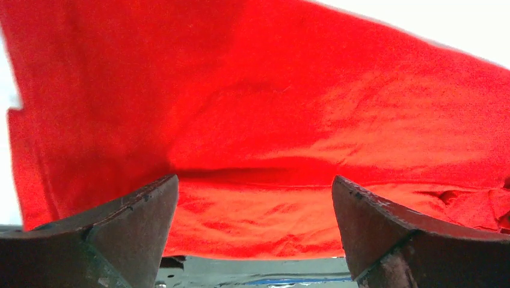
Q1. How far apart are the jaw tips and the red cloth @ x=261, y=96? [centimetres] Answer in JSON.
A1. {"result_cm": 4.7}

